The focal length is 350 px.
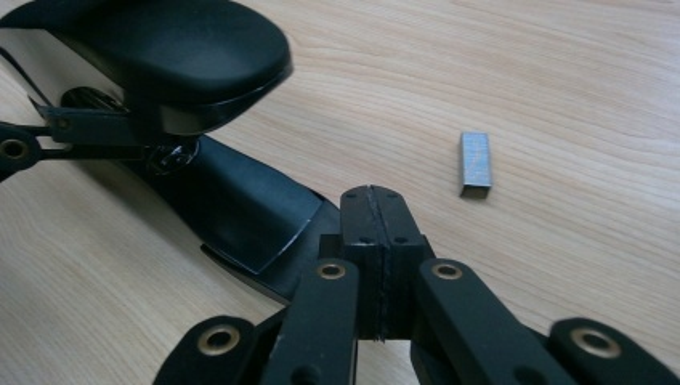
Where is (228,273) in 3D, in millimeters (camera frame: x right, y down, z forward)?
(-48, 35, 152)

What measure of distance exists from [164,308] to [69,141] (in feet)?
0.273

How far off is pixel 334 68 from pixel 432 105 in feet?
0.239

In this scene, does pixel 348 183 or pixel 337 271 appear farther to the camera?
pixel 348 183

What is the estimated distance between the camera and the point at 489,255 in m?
0.147

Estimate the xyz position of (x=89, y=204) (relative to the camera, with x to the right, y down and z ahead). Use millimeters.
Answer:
(-132, 6, 183)

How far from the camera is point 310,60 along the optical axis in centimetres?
24.4

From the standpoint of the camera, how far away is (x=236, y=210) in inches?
6.07

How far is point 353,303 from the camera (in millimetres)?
60

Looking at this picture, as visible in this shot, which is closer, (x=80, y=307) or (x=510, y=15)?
(x=80, y=307)

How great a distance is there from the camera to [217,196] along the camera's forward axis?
16.0 cm

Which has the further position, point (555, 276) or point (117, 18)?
point (555, 276)

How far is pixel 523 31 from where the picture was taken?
241mm

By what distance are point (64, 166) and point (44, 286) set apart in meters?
0.078

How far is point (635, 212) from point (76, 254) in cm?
25.8

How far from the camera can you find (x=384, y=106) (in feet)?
0.681

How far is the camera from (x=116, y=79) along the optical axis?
8.6 centimetres

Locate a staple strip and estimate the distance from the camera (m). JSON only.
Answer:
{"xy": [475, 164], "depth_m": 0.164}
